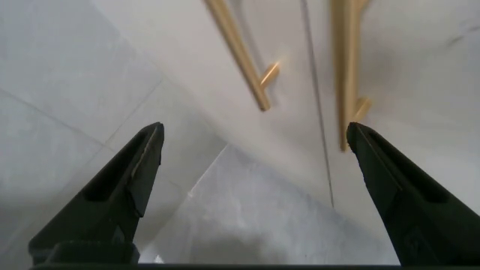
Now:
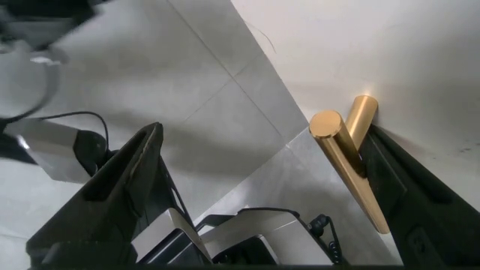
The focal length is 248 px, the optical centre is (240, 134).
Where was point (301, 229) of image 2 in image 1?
out of view
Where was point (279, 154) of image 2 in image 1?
[183, 206]
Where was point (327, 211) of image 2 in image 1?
[241, 259]
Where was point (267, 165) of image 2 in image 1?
[172, 222]
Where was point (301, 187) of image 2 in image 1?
[211, 238]
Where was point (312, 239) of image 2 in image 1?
out of view
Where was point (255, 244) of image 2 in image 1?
out of view
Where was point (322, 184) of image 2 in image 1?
[231, 231]
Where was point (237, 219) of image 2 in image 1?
out of view
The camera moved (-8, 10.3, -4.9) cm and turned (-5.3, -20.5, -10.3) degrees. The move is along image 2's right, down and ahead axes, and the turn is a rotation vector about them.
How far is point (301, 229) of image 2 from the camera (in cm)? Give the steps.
In image 1: out of view, so can't triangulate
Depth ≈ 70.3 cm
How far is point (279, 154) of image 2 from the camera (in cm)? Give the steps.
In image 1: (183, 206)
Lens distortion: small
Corrected for the turn = (183, 206) rotated by (5.3, 20.5, 10.3) degrees = (263, 177)
Shift in y = 177 - 154 = 23 px
Pixels from centre = 177 - 134 = 43 px
Depth = (focal length * move down - pixels from centre * move ahead) / shift = (248 * 10.3 - 43 * (-4.9)) / 23 = (2554.4 - (-210.7)) / 23 = 2765.1 / 23 = 120.2 cm
